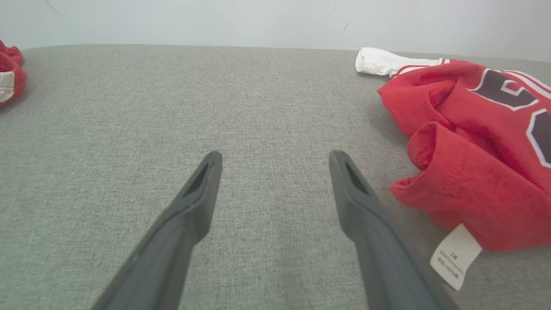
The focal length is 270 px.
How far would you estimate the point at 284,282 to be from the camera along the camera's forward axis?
15.0 cm

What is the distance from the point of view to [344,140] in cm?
23.3

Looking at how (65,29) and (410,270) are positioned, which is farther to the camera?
(65,29)

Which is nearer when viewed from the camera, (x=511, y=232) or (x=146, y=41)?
(x=511, y=232)

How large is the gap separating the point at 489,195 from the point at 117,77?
34.9cm

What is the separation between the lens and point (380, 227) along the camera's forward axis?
0.240ft

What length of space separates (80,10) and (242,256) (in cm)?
60.0

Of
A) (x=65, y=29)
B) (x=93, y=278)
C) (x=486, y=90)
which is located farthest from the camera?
(x=65, y=29)

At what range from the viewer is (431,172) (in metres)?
0.145

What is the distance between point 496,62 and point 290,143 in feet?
1.556

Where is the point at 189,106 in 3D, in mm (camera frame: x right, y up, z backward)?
(-82, 47, -253)

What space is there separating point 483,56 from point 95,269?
2.833 feet

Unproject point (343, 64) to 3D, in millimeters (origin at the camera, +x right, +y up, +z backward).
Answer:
(92, 122, -359)

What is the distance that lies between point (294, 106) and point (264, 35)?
370mm

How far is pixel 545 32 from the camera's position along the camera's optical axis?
2.073ft

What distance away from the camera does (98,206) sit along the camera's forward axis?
17.1 cm

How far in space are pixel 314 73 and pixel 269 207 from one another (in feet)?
0.691

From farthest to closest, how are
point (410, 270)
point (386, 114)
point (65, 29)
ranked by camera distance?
point (65, 29), point (386, 114), point (410, 270)

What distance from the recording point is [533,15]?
600 millimetres

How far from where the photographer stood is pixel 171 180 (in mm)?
188

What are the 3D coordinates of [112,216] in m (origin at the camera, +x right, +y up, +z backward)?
(-0.104, -0.039, -0.167)

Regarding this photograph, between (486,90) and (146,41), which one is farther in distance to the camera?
(146,41)

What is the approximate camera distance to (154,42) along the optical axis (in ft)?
1.794
